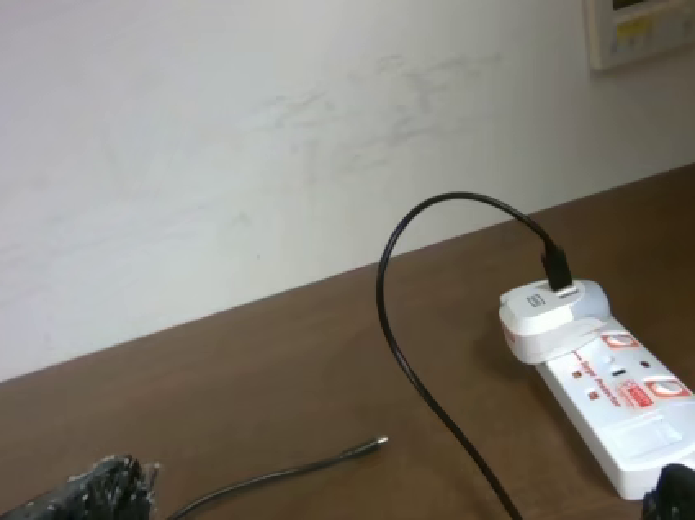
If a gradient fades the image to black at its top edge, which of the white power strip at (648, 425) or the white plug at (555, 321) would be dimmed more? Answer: the white plug
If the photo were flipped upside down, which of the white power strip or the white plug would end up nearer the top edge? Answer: the white power strip
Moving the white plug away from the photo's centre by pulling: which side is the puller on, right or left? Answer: right
